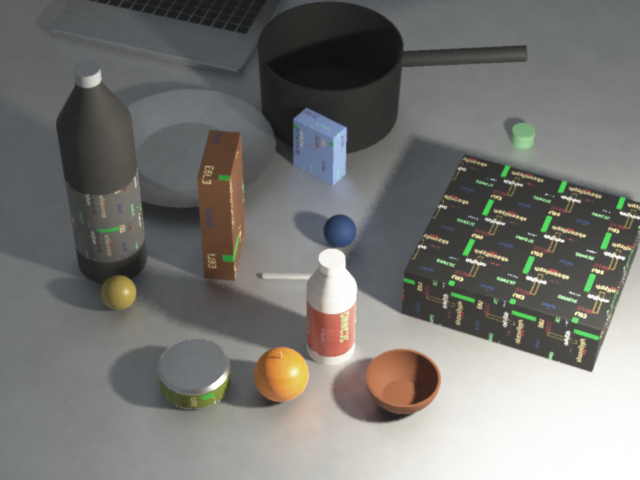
- Guess how far the surface at (265, 164) is from the lens. Answer in meters. Return JSON.
- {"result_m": 1.98}
- Please tell me the depth of the bottle located at (330, 310) as seen from the camera. Answer in meters. Return JSON.
- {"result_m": 1.69}
- The bowl located at (403, 380) — depth, in meters? Return JSON.
- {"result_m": 1.74}
